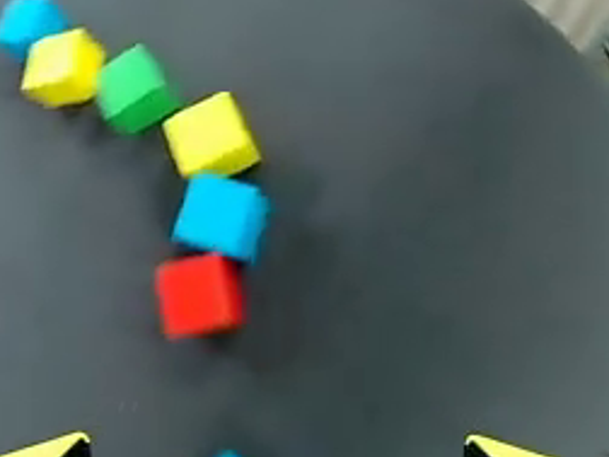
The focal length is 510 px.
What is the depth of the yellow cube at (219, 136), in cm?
23.8
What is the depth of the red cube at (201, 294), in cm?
22.9
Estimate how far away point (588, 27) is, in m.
0.522
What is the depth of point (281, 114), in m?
0.254
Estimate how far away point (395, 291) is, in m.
0.235
